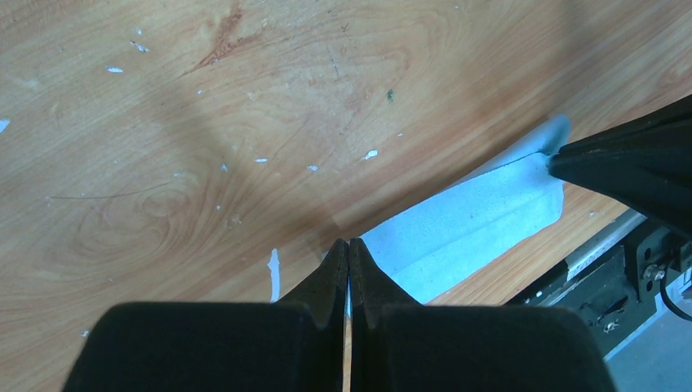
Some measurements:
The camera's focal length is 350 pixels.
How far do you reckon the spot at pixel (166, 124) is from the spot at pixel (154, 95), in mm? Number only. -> 10
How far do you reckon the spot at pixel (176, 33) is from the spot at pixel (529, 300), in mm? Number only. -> 246
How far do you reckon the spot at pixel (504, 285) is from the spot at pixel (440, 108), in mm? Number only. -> 124
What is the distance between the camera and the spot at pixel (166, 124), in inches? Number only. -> 4.8
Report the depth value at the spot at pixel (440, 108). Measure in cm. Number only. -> 15.9
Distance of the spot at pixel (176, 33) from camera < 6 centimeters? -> nope
